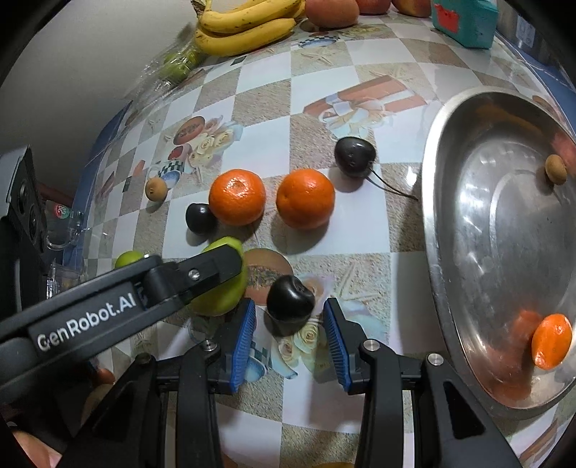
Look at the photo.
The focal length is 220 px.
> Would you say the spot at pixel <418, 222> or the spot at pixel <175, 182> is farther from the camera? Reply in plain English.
The spot at pixel <175, 182> is the farther one.
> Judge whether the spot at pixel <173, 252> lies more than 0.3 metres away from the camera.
nope
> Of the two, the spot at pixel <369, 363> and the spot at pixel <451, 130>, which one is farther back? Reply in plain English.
My answer is the spot at pixel <451, 130>.
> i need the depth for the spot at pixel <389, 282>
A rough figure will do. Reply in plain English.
Approximately 0.12 metres.
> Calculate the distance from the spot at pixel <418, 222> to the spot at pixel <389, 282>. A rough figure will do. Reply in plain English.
I'd say 0.04 metres.
